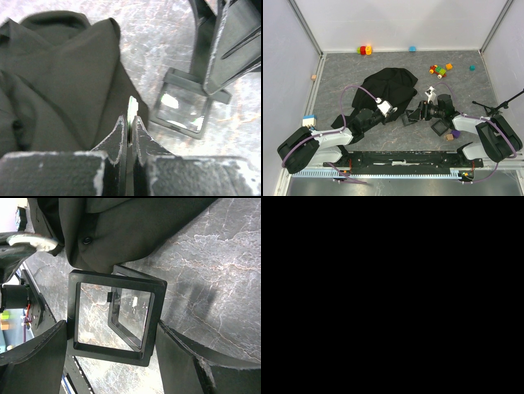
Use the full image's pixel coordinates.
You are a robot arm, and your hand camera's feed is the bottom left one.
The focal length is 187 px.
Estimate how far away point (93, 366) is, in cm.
28.0
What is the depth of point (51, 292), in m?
0.405
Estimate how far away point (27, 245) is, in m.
0.167
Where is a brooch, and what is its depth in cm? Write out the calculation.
Position in the image: (32, 240)
Opposite edges: (9, 236), (56, 246)
Apparent span = sqrt((56 - 9)^2 + (246 - 236)^2) = 48 px
True span: about 4.1 cm
Depth = focal length * true span / apparent span = 187 * 4.1 / 48 = 16.0 cm
